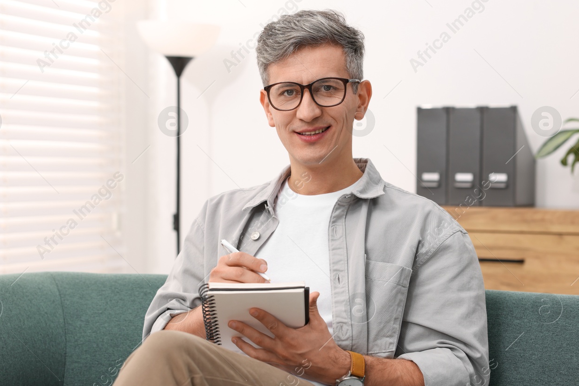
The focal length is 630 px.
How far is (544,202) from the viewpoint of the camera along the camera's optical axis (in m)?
2.70

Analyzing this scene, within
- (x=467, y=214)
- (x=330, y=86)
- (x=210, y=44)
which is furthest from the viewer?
(x=210, y=44)

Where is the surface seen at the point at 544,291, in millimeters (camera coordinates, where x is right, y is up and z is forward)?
(925, -359, 2297)

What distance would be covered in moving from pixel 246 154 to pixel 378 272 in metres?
2.05

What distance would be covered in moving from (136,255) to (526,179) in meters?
2.03

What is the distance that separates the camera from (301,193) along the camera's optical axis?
61.4 inches

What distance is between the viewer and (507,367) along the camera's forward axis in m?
1.31

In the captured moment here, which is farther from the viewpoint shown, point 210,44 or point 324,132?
point 210,44

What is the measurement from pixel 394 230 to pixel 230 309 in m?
0.46

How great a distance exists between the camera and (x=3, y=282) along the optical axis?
1.59 meters

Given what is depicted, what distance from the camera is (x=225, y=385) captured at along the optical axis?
3.52ft

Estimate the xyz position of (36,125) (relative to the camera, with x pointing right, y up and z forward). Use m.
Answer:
(-1.14, 0.31, 2.80)

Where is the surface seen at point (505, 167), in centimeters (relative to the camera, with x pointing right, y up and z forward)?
(80, 9, 234)

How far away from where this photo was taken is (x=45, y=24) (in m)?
2.84

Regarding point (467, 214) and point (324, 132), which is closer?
point (324, 132)

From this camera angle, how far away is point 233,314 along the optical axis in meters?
1.17

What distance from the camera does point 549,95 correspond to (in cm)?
267

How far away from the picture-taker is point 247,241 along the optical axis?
151 centimetres

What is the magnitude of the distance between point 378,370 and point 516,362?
306mm

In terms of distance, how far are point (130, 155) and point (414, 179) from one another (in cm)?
150

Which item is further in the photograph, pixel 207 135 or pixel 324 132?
pixel 207 135

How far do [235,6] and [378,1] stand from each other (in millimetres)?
795

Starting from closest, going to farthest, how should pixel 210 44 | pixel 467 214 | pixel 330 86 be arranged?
pixel 330 86
pixel 467 214
pixel 210 44
